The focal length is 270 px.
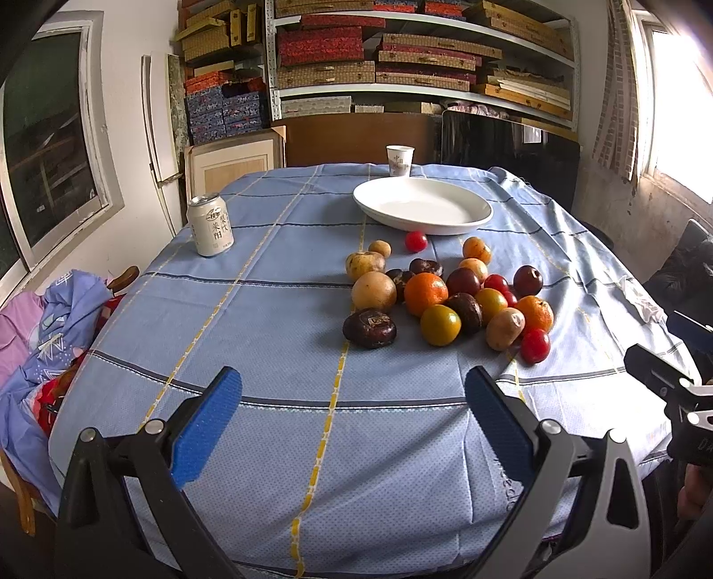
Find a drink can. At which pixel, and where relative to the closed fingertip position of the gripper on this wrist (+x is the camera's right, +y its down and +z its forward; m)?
[211, 225], offset (-0.211, -0.136, 0.232)

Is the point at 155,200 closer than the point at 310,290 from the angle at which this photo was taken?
No

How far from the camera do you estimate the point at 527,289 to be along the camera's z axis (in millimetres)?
288

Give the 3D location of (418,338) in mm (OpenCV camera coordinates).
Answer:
(62, 43, 253)

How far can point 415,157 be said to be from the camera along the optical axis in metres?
1.381

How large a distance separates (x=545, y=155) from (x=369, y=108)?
1.079m

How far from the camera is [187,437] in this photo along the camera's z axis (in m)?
0.063

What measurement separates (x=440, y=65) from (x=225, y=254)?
1.499 meters

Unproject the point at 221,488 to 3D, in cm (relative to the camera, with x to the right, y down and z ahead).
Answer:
(-8.8, 13.0, 13.3)

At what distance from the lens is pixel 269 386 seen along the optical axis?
21.0 cm

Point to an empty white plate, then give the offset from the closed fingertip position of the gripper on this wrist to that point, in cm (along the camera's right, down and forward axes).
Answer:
[424,206], offset (14.0, -20.6, 37.8)

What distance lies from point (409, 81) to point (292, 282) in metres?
1.438

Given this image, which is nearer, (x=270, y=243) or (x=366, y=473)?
(x=366, y=473)

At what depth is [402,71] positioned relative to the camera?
111.7 cm

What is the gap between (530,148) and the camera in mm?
1182

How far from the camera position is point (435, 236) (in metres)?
0.417

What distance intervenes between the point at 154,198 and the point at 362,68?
4.428 ft

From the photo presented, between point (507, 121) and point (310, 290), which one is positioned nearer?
point (310, 290)

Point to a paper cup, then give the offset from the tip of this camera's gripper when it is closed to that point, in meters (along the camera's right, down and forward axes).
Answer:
(400, 161), offset (0.123, -0.378, 0.514)

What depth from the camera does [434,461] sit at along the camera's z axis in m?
0.145
